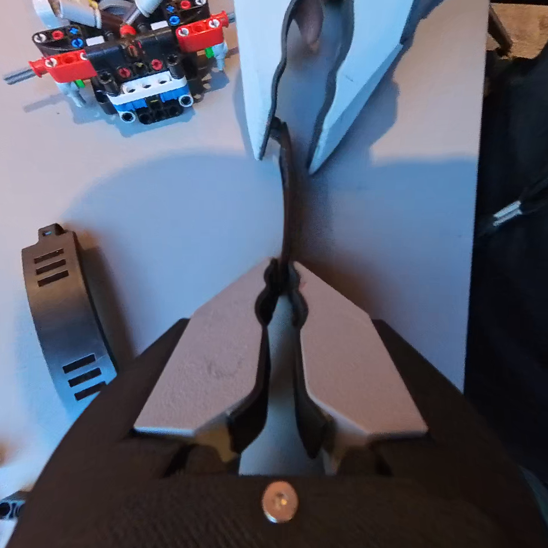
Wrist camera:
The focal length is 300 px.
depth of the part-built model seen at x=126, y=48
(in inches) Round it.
Approx. 6in.

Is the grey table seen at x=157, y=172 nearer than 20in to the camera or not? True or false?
True.

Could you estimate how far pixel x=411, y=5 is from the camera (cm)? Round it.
Approx. 12cm.

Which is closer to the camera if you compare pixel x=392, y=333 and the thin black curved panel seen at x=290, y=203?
Pixel x=392, y=333.

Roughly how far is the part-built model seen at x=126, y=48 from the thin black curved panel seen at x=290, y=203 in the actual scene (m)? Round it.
Approx. 0.10m.

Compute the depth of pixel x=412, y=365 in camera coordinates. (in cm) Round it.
Approx. 8cm.

